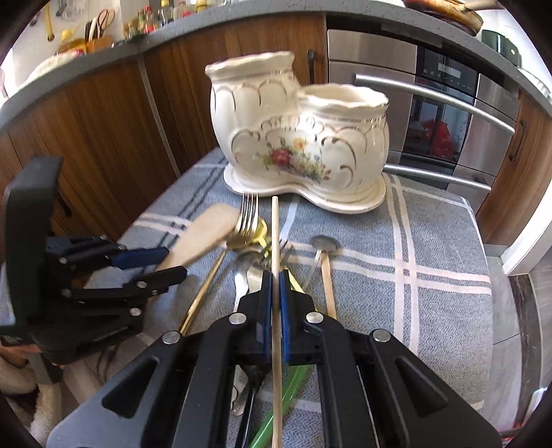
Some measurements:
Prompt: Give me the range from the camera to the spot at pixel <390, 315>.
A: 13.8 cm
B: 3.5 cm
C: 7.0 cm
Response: A: 13.8 cm

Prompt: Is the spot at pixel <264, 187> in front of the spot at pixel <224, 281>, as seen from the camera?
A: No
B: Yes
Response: A: No

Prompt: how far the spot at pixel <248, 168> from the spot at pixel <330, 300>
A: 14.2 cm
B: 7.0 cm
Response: A: 14.2 cm

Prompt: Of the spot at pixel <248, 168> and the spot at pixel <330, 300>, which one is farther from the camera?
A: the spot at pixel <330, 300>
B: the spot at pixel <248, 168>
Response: B: the spot at pixel <248, 168>

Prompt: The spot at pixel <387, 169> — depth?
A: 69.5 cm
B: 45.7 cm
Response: B: 45.7 cm

